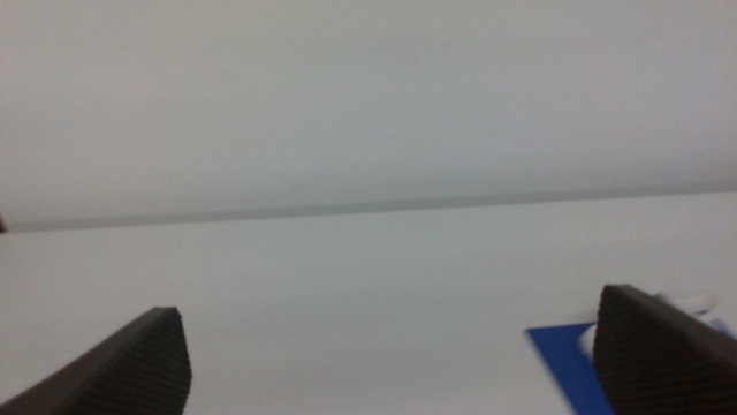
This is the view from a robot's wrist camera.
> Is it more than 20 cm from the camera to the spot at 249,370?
yep
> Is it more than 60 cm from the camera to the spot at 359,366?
nope
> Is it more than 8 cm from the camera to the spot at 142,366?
yep
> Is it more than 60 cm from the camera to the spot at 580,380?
nope
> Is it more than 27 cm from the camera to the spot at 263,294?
yep
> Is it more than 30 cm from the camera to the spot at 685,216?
yep
